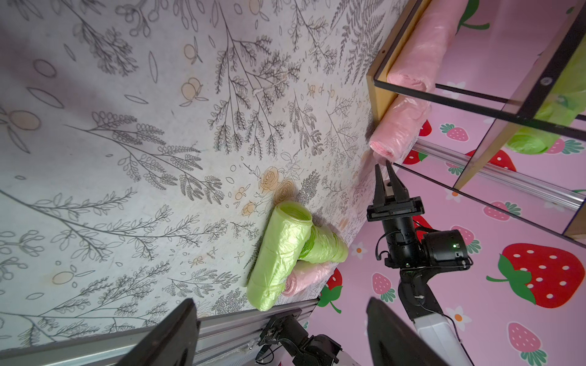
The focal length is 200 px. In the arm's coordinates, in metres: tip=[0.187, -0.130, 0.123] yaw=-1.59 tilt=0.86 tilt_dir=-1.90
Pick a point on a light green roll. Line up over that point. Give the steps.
Light green roll: at (290, 225)
Going straight down, the gripper lands at: (175, 193)
Error right in the picture ≈ 0.089 m
Error up in the picture ≈ -0.081 m
Picture right, in the arm's axes = (cos(yaw), sin(yaw)) = (cos(-1.59), sin(-1.59)) = (-0.019, -1.000)
Picture up, in the arm's axes = (-sin(yaw), cos(yaw)) = (1.000, -0.019)
Move = error right × picture right + error up × picture up = 0.089 × (-0.019, -1.000) + (-0.081) × (1.000, -0.019) = (-0.083, -0.087) m
New position = tip + move = (0.187, -0.130) + (-0.083, -0.087) = (0.104, -0.217) m
Length of the move = √((-0.083)² + (-0.087)²) = 0.120 m
Lined up before the move (within 0.02 m)? 0.120 ≥ 0.02, so no
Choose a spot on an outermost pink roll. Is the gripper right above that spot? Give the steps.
Outermost pink roll: at (393, 138)
Going straight down, the gripper lands at: (175, 193)
Error right in the picture ≈ 0.332 m
Error up in the picture ≈ -0.064 m, after correcting for the viewing angle (in raw pixels, the point is above the landing spot)
Picture right, in the arm's axes = (cos(yaw), sin(yaw)) = (cos(-1.59), sin(-1.59)) = (-0.019, -1.000)
Picture up, in the arm's axes = (-sin(yaw), cos(yaw)) = (1.000, -0.019)
Move = error right × picture right + error up × picture up = 0.332 × (-0.019, -1.000) + (-0.064) × (1.000, -0.019) = (-0.070, -0.331) m
New position = tip + move = (0.187, -0.130) + (-0.070, -0.331) = (0.117, -0.461) m
Length of the move = √((-0.070)² + (-0.331)²) = 0.338 m
Lined up (within 0.02 m)? 0.338 ≥ 0.02, so no
